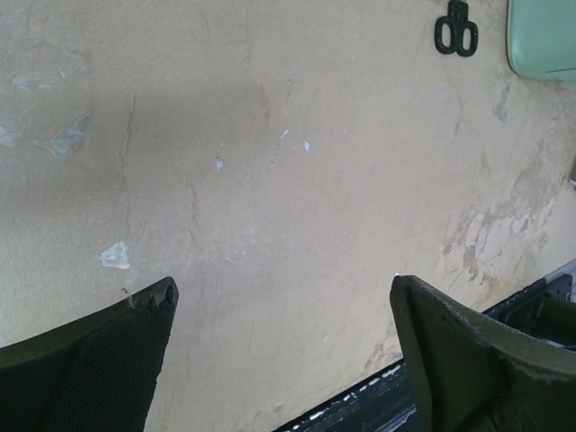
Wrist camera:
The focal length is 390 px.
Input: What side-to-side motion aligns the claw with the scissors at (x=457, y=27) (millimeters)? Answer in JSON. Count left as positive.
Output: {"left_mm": -147}
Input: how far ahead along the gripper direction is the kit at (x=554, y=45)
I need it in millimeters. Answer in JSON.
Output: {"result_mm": 306}
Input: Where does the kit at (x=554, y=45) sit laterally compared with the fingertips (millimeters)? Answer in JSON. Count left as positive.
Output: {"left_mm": -252}
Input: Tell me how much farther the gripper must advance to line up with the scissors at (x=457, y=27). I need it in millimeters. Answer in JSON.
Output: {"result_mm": 301}
